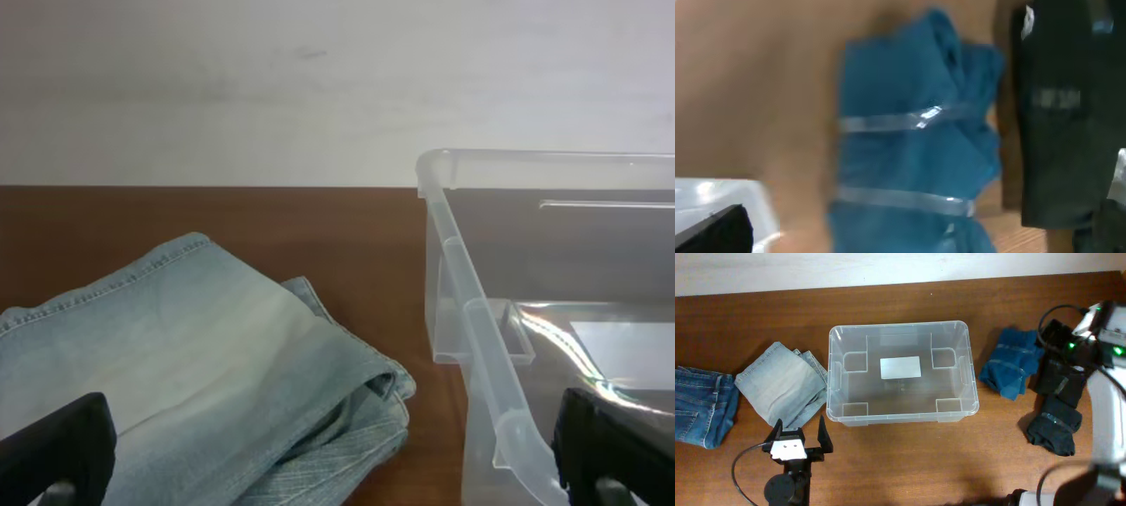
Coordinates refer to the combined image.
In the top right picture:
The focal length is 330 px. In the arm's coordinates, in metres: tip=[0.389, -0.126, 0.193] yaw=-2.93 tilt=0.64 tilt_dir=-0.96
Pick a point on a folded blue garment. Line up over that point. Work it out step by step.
Folded blue garment: at (911, 154)
Where the gripper would land: (964, 182)
Gap right in the picture: about -0.038 m
Gap up in the picture: about 0.019 m
Picture right, in the arm's axes = (cos(yaw), sin(yaw)) = (cos(-2.93), sin(-2.93)) = (-0.978, -0.210)
Picture up, in the arm's axes = (-sin(yaw), cos(yaw)) = (0.210, -0.978)
Move = gap right * picture right + gap up * picture up = -0.038 * (-0.978, -0.210) + 0.019 * (0.210, -0.978) = (0.041, -0.011) m
Goal = tip + move = (0.389, -0.126) + (0.041, -0.011) = (0.430, -0.137) m
Distance to move = sqrt(0.041^2 + (-0.011)^2) = 0.042 m
Lined up to begin with (within 0.02 m)? 0.042 >= 0.02, so no
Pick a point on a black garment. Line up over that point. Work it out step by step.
Black garment: at (1124, 94)
Where the gripper would land: (964, 182)
Gap right in the picture: about 0.106 m
Gap up in the picture: about 0.060 m
Picture right, in the arm's axes = (cos(yaw), sin(yaw)) = (cos(-2.93), sin(-2.93)) = (-0.978, -0.210)
Picture up, in the arm's axes = (-sin(yaw), cos(yaw)) = (0.210, -0.978)
Move = gap right * picture right + gap up * picture up = 0.106 * (-0.978, -0.210) + 0.060 * (0.210, -0.978) = (-0.091, -0.081) m
Goal = tip + move = (0.389, -0.126) + (-0.091, -0.081) = (0.298, -0.207) m
Distance to move = sqrt((-0.091)^2 + (-0.081)^2) = 0.122 m
Lined up to begin with (within 0.02 m)? 0.122 >= 0.02, so no
